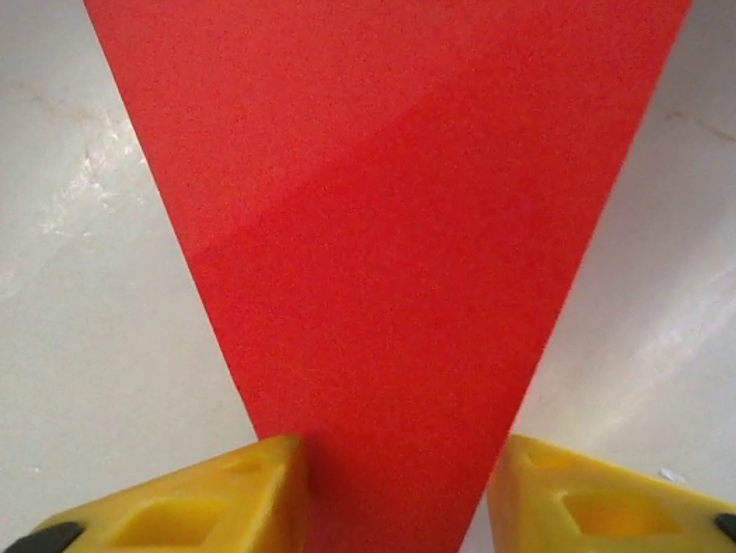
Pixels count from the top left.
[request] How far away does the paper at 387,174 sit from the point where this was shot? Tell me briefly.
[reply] Depth: 3.7 inches.
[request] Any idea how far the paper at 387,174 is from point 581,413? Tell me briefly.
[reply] My estimate is 2.3 inches.
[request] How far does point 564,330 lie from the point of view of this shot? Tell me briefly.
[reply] It's 4.1 inches away.
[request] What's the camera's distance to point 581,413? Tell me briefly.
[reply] Point 581,413 sits about 4.1 inches away.
